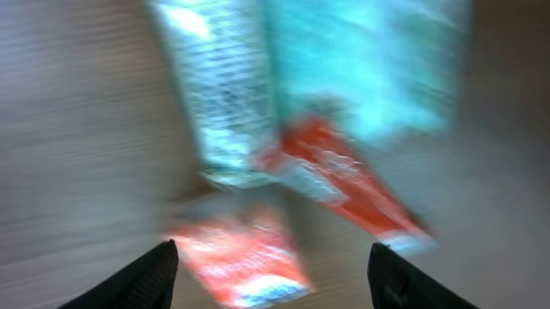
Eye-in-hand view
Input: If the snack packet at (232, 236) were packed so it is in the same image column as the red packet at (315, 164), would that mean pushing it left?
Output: No.
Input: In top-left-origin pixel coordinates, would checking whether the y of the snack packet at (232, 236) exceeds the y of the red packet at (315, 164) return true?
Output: Yes.
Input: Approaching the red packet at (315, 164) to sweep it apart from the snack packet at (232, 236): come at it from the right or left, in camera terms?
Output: Left.
